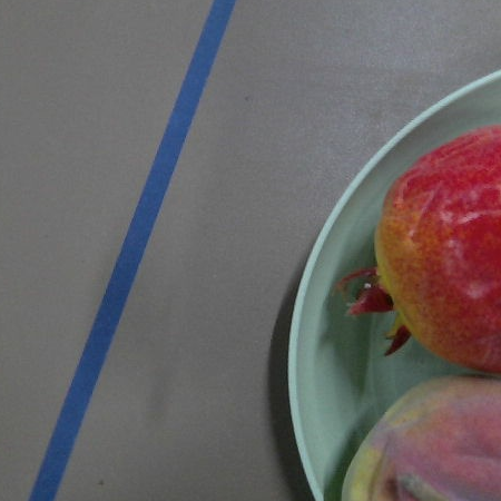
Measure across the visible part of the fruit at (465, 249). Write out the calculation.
Real size ≈ 7.5 cm
Edge pixels: (465, 134), (465, 365)
Apparent size = 365 - 134 = 231 px
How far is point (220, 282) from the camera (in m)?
0.218
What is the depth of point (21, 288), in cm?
22.1
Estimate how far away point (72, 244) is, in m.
0.223
